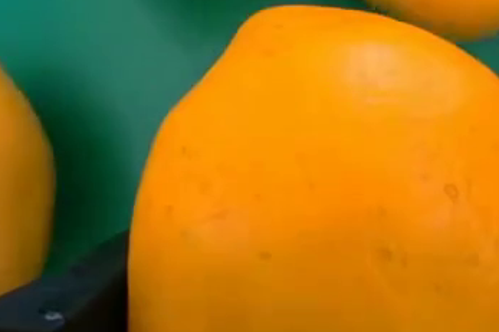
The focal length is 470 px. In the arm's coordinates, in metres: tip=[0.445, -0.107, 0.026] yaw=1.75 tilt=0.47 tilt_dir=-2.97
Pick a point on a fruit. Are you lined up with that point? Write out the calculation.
Fruit: at (354, 266)
Where the gripper would land: (341, 228)
Gap right in the picture: about -0.003 m
Gap up in the picture: about -0.001 m
Picture right, in the arm's axes = (cos(yaw), sin(yaw)) = (cos(1.75), sin(1.75)) = (-0.178, 0.984)
Picture up, in the arm's axes = (-sin(yaw), cos(yaw)) = (-0.984, -0.178)
Move = gap right * picture right + gap up * picture up = -0.003 * (-0.178, 0.984) + (-0.001) * (-0.984, -0.178) = (0.002, -0.003) m
Target = tip + move = (0.445, -0.107) + (0.002, -0.003) = (0.447, -0.110) m
Distance to move = sqrt(0.002^2 + (-0.003)^2) = 0.004 m
Lined up (within 0.02 m)? 0.004 < 0.02, so yes
